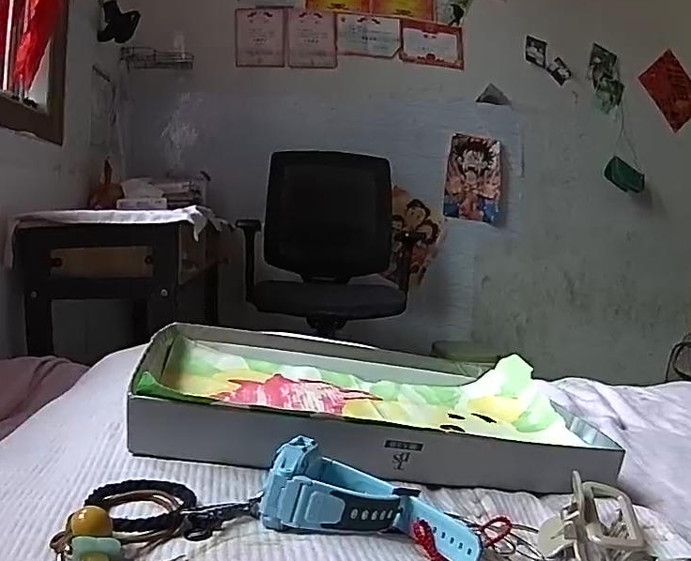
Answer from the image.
Is a blue watch in the frame?
yes
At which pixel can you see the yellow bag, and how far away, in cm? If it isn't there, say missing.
missing
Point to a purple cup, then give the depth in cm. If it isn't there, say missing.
missing
From the camera, how far is the spot at (516, 131)?
roughly 242 cm
